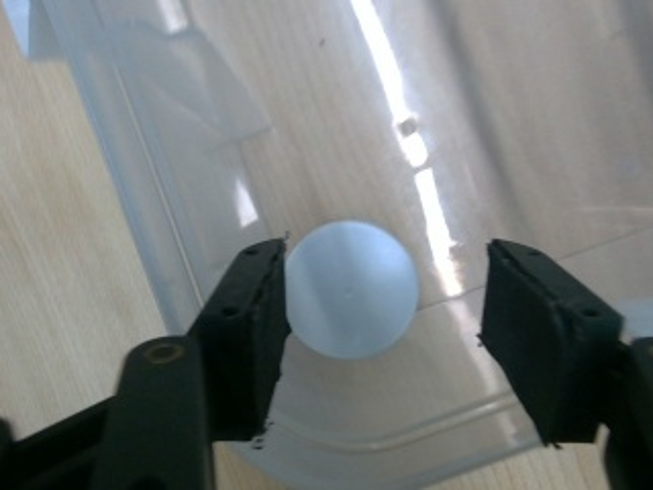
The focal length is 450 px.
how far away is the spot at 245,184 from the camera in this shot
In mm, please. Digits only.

182

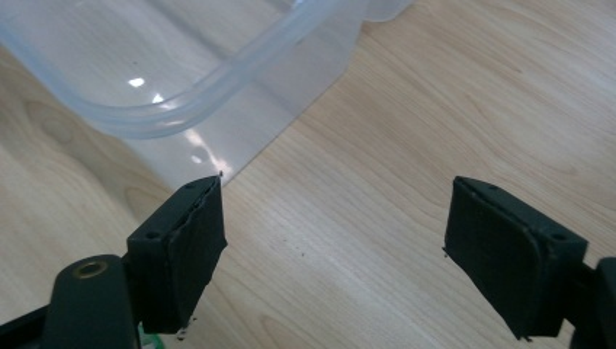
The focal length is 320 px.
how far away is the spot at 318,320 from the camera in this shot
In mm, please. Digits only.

182

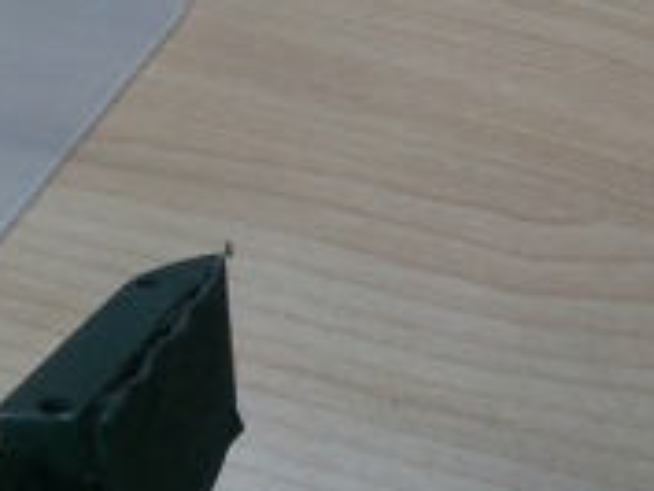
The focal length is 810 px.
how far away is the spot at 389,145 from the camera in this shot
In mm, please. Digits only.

188

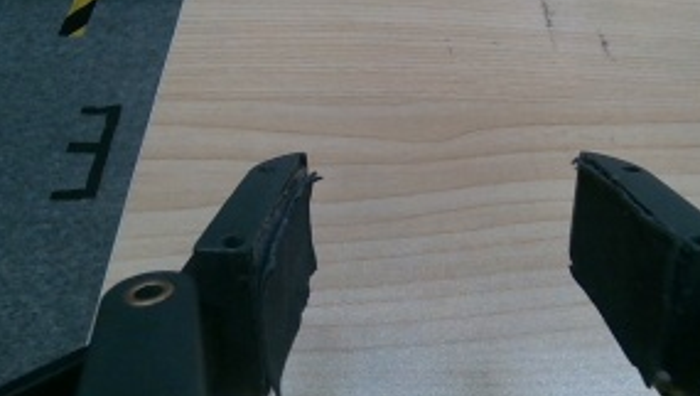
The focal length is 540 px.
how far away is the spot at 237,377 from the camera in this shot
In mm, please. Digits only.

76

